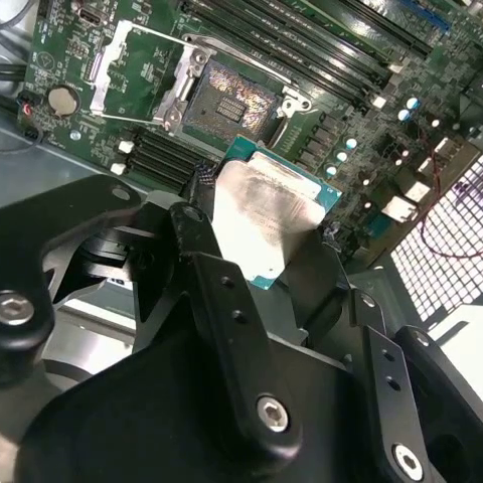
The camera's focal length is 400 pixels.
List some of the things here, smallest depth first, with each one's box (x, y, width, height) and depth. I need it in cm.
black RAM slot: [222, 0, 157, 90]; 25.8 cm
black RAM slot: [244, 0, 146, 83]; 27.2 cm
black RAM slot: [130, 160, 54, 33]; 32.1 cm

